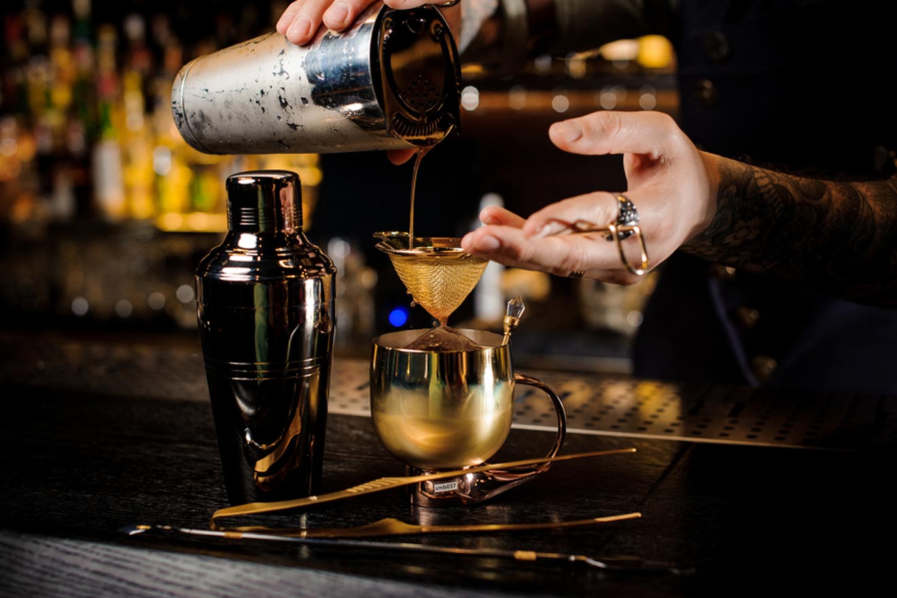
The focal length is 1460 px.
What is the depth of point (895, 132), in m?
1.422
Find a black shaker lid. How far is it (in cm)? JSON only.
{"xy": [265, 202], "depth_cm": 92.8}
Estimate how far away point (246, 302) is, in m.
0.919
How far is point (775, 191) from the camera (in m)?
1.068
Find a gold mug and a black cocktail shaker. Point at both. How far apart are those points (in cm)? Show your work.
Gold mug: pixel (451, 412), depth: about 92.4 cm
Black cocktail shaker: pixel (266, 340), depth: about 92.6 cm
Difference in the image plane: about 12.6 cm
Depth difference = 92.6 - 92.4 = 0.2 cm
Total distance = sqrt(difference in the image plane^2 + depth difference^2) = sqrt(12.6^2 + 0.2^2) = 12.6 cm
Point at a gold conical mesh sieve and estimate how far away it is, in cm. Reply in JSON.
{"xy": [433, 270], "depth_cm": 95.6}
